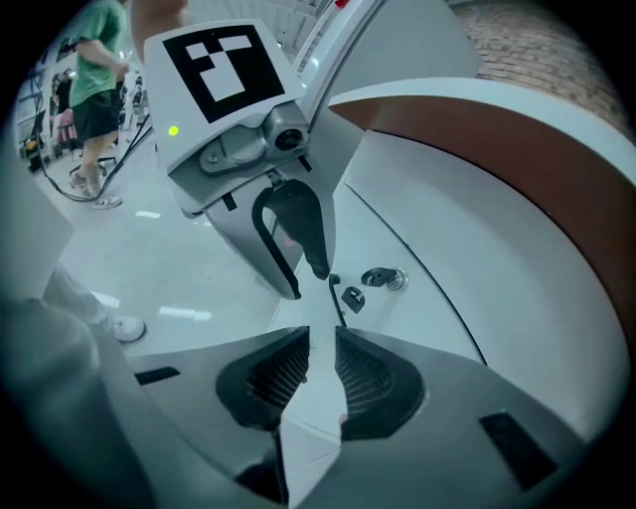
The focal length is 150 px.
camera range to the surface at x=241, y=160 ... 9cm.
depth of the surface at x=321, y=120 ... 33cm.
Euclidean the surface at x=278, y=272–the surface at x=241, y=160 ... 9cm.
